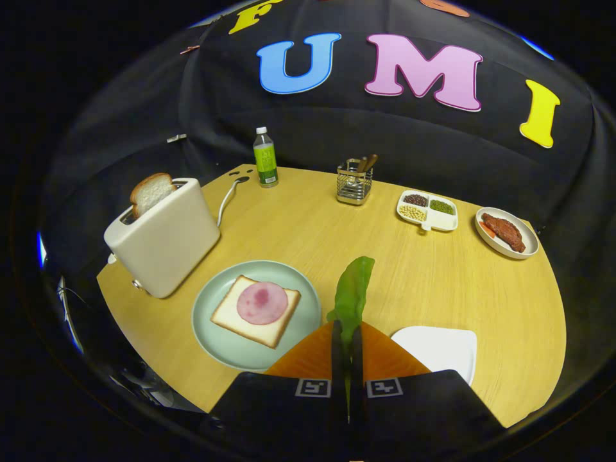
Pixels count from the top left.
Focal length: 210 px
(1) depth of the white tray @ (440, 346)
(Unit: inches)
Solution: approx. 8.3 in
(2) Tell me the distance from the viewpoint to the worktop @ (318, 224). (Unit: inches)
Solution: approx. 19.0 in
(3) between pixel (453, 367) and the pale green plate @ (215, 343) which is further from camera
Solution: the pale green plate @ (215, 343)
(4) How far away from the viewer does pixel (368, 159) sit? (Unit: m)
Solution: approx. 0.407 m
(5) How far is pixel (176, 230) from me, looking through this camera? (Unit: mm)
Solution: approx. 339 mm
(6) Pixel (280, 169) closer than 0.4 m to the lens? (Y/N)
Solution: N
